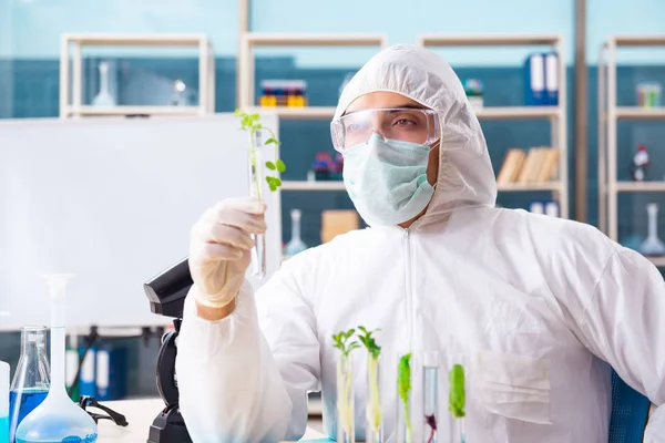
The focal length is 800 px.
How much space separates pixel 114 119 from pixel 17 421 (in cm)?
128

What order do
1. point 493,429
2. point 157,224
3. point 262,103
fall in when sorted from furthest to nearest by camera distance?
point 262,103 > point 157,224 > point 493,429

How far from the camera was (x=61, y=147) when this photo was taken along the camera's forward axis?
2.51m

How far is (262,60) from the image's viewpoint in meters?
5.02

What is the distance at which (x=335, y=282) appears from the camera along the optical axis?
1671 mm

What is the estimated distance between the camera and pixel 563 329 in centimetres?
157

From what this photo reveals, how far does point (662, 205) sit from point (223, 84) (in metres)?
2.80

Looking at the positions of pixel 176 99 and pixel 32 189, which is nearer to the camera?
pixel 32 189

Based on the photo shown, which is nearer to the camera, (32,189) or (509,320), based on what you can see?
(509,320)

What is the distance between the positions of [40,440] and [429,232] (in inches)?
33.4

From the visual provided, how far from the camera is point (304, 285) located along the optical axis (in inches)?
67.0

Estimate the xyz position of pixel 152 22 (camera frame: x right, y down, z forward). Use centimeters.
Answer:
(-113, -125, 503)

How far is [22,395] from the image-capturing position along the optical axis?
148 cm

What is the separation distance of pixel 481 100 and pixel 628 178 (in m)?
1.06

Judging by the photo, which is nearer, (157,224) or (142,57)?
(157,224)

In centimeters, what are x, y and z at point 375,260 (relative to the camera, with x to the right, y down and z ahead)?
(9, 8, 167)

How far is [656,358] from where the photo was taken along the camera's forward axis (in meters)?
1.46

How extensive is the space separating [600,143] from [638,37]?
0.64 m

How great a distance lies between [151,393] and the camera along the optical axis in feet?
16.1

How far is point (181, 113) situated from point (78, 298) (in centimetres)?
233

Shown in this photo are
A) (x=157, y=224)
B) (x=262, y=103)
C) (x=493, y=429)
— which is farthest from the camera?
(x=262, y=103)

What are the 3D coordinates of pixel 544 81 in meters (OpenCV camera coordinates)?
(1.20, -0.79, 4.54)

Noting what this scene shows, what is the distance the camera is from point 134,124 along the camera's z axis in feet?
8.33
